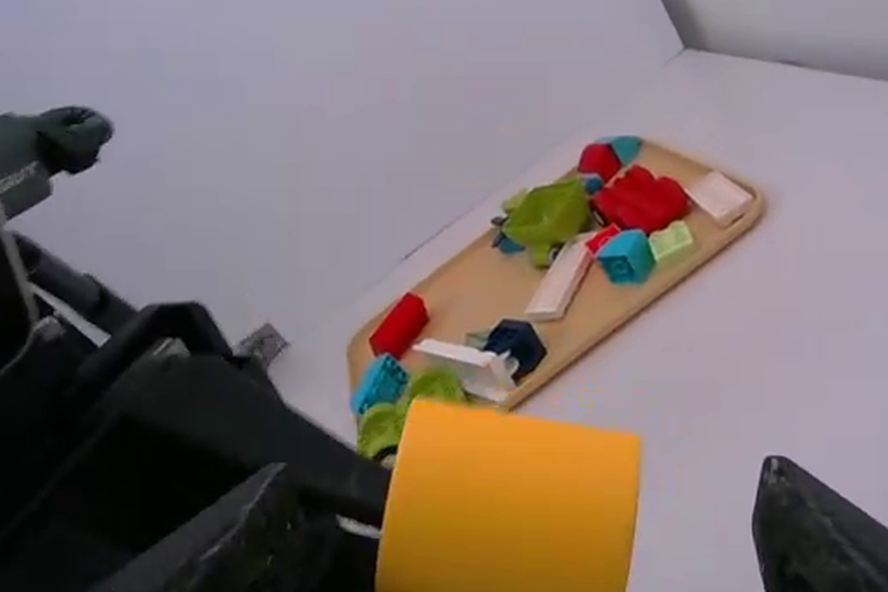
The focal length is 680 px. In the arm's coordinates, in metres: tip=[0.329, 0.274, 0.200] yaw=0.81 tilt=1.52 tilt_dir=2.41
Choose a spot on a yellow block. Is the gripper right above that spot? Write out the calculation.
Yellow block: at (507, 511)
Going straight down, the gripper lands at: (529, 497)
Gap right in the image ≈ 0.001 m
Gap up in the image ≈ -0.009 m
Image right, in the arm's axes = (cos(yaw), sin(yaw)) = (cos(0.81), sin(0.81)) = (0.689, 0.724)
Image up, in the arm's axes = (-sin(yaw), cos(yaw)) = (-0.724, 0.689)
Move = gap right × image right + gap up × image up = 0.001 × (0.689, 0.724) + (-0.009) × (-0.724, 0.689) = (0.007, -0.005) m
New position = tip + move = (0.329, 0.274) + (0.007, -0.005) = (0.336, 0.269) m
Length of the move = √(0.007² + (-0.005)²) = 0.009 m
Lined up (within 0.02 m)? 0.009 < 0.02, so yes
